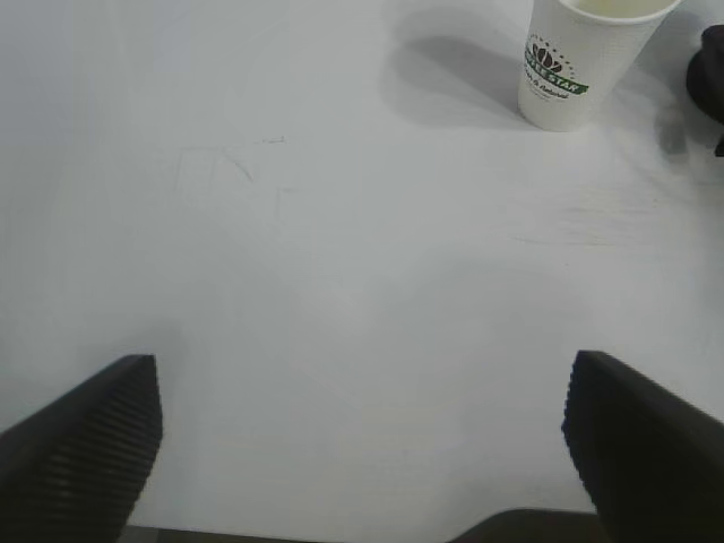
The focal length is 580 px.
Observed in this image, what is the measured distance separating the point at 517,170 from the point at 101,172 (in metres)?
0.29

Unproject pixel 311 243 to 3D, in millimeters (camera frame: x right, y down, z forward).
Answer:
(-38, -8, 384)

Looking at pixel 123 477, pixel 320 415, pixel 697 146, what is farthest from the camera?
pixel 697 146

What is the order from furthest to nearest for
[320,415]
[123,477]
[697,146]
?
[697,146], [320,415], [123,477]

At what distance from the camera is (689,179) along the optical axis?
0.39 m

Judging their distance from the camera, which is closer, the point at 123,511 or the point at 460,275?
the point at 123,511

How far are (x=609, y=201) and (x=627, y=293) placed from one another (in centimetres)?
6.5

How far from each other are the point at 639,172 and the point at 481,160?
10.6 centimetres

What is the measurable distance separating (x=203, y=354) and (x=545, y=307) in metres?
0.21

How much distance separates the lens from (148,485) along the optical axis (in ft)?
1.05

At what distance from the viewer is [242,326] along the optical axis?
36.1cm

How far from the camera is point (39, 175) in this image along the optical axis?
41.1cm

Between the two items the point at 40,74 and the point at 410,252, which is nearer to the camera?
the point at 410,252

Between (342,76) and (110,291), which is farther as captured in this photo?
(342,76)

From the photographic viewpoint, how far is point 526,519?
0.31m

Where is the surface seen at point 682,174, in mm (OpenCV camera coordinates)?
(210, -54, 394)

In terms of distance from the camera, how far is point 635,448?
3.86 inches

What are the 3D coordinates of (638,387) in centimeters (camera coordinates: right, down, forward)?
(4.7, 2.3, 10.2)

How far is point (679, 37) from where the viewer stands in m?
0.44

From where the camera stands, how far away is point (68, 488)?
89mm

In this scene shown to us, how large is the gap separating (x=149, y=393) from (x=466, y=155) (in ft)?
1.08

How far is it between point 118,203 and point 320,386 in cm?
19.0

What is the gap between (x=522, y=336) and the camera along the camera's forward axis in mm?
354
